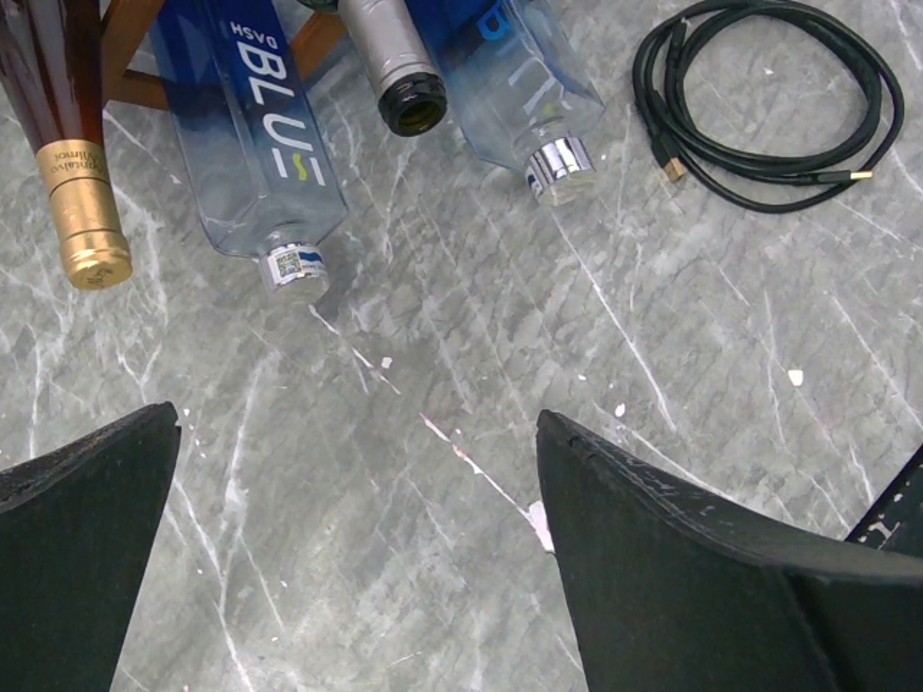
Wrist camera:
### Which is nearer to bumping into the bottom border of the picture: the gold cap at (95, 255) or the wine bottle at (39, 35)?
the gold cap

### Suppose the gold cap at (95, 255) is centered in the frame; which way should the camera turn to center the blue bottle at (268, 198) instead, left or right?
right

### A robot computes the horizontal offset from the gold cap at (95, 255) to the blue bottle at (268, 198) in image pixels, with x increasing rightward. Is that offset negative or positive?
positive

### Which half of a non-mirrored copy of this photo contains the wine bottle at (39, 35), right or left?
left

